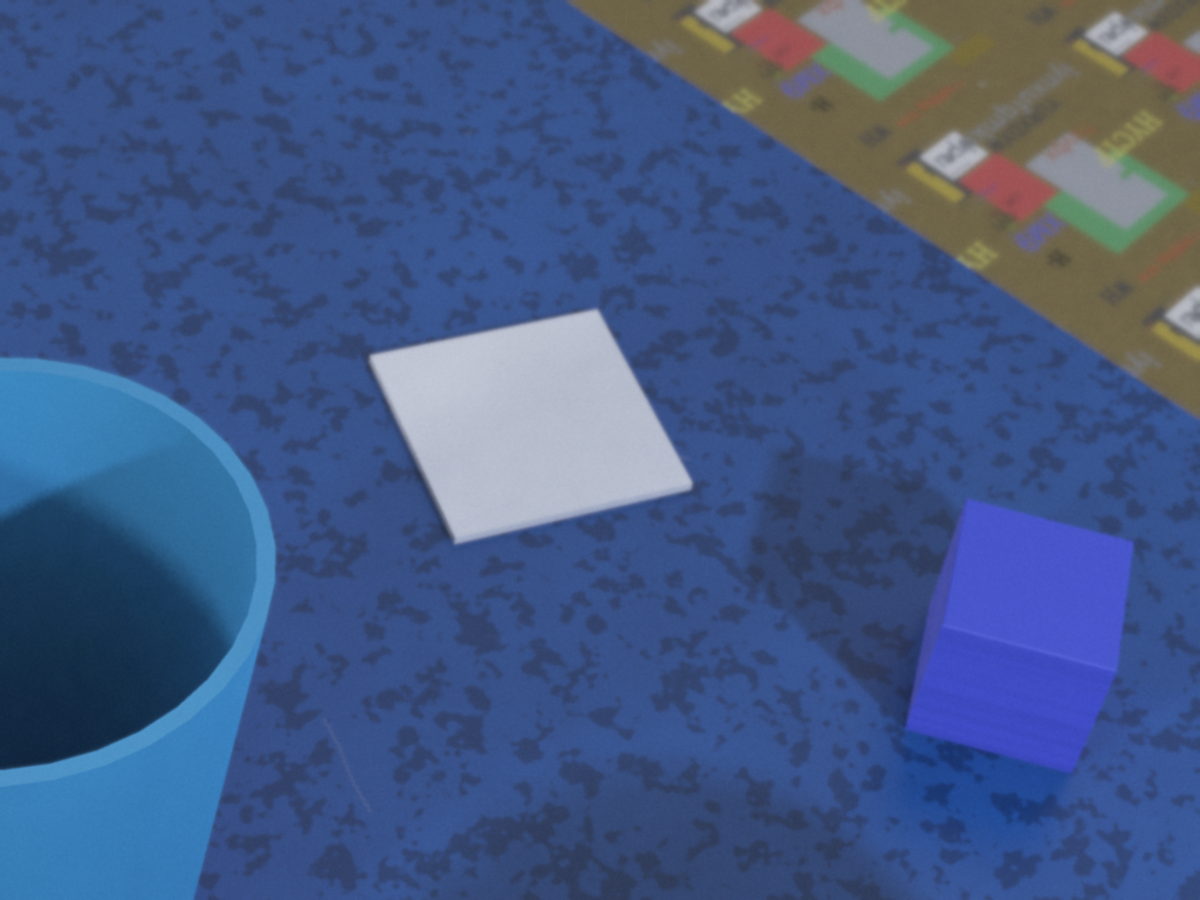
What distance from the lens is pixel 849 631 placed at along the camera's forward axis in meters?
0.570

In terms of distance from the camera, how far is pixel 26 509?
0.470m

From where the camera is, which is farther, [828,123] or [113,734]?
[828,123]

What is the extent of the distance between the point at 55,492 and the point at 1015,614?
192 mm

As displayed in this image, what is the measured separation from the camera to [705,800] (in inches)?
21.09

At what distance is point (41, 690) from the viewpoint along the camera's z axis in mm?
500

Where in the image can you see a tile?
(528,425)

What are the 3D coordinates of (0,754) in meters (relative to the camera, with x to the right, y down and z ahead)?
(-0.115, 0.058, 0.509)

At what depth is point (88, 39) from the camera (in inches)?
26.32

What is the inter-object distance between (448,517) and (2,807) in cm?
18.9

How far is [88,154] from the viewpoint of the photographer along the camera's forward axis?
0.640m

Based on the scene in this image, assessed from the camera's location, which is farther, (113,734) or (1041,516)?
(1041,516)

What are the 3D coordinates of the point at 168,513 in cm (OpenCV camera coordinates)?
(-7.5, 1.1, 46.0)

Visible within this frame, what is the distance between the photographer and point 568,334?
0.616 m

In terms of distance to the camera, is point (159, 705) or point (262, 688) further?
point (262, 688)

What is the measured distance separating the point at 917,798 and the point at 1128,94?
1.469 m

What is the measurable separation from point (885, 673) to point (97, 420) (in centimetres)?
19.0

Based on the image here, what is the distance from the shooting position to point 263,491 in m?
0.576
